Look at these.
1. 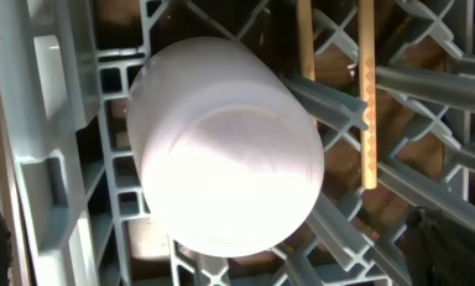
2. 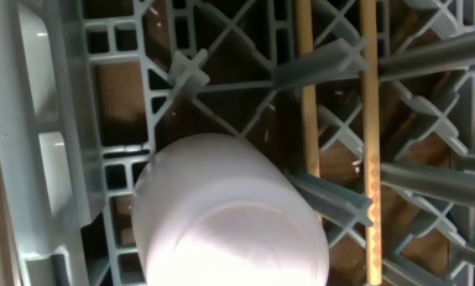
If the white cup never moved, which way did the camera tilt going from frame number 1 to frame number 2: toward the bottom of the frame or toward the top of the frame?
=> toward the top of the frame
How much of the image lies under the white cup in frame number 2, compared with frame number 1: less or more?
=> less
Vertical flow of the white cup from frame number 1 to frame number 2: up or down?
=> down
